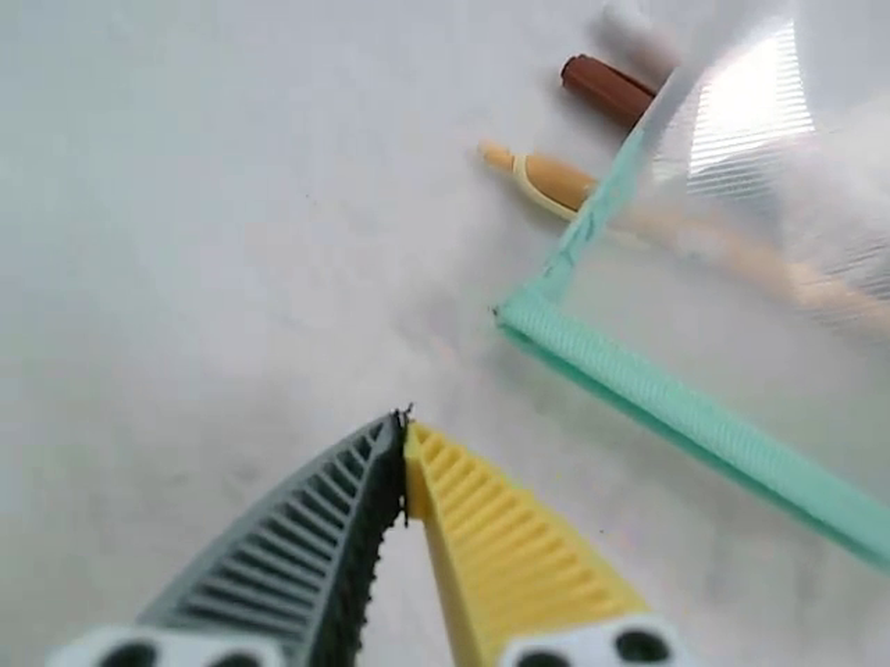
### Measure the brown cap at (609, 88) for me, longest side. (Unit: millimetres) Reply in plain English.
I'd guess 29 mm.

